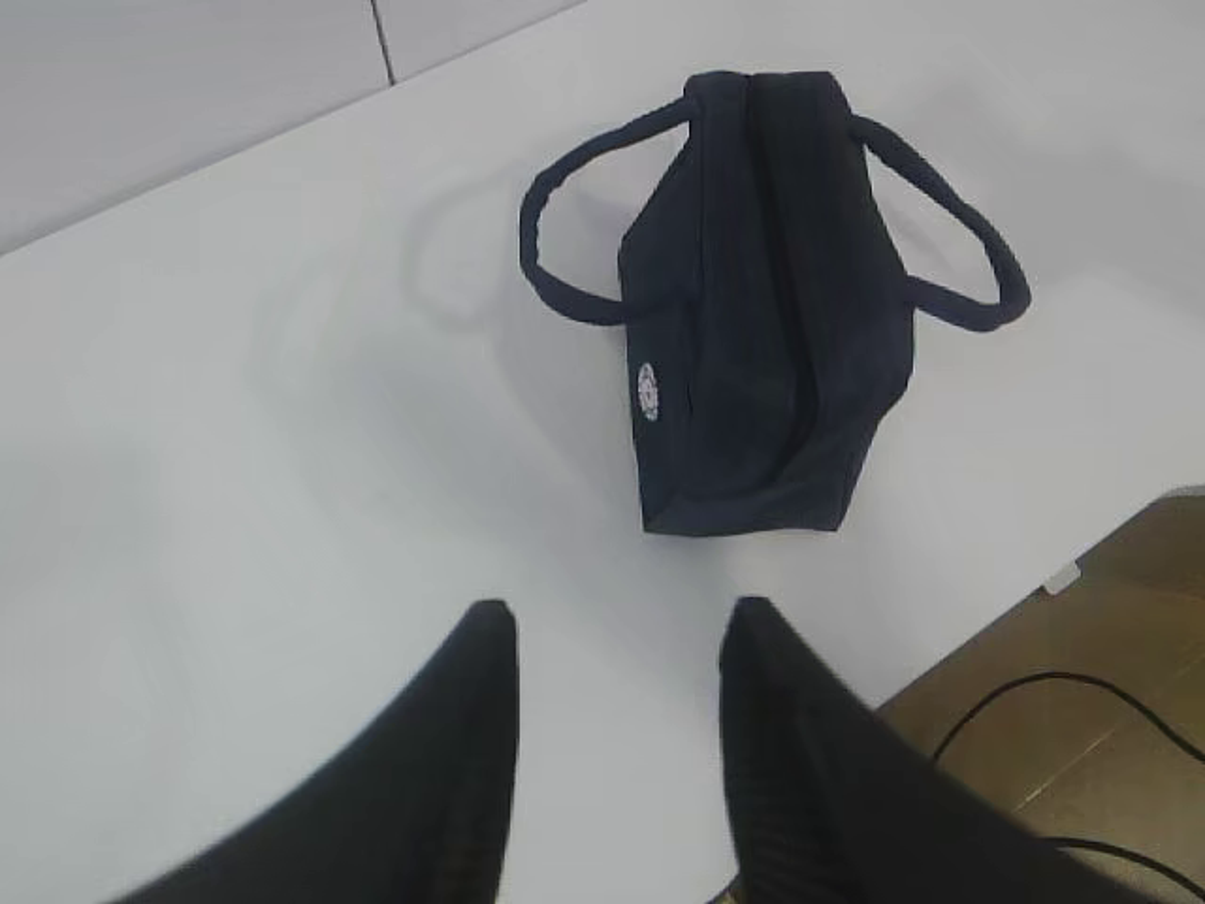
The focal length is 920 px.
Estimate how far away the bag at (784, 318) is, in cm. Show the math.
Real span ≈ 20.0 cm
Opposite edges: (658, 109), (865, 451)
Apparent span = √((865 − 658)² + (451 − 109)²) = 400 px
Depth = focal length × real span ÷ apparent span = 920 × 20.0 ÷ 400 = 46.0 cm
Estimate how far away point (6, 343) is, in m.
0.602
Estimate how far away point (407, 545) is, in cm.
54.8
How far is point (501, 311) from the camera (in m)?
0.620
